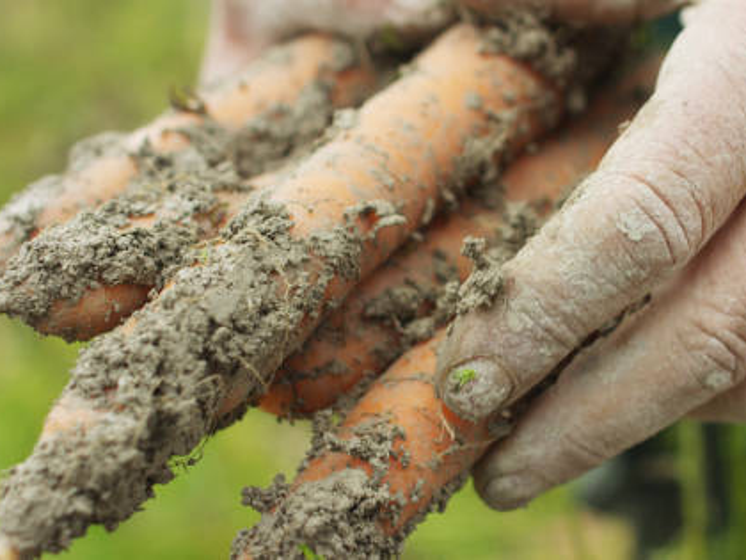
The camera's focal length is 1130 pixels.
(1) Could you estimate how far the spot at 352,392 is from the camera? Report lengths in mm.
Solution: Maybe 229 mm.
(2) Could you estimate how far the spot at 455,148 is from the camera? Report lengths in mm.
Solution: Maybe 244 mm.
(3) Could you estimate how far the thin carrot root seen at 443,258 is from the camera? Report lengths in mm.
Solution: Maybe 242 mm.
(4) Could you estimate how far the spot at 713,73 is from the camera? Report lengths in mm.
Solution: Maybe 205 mm.
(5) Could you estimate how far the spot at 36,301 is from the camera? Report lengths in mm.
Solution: Maybe 199 mm.
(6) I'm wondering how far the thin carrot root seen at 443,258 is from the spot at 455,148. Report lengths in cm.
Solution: ~2.4 cm
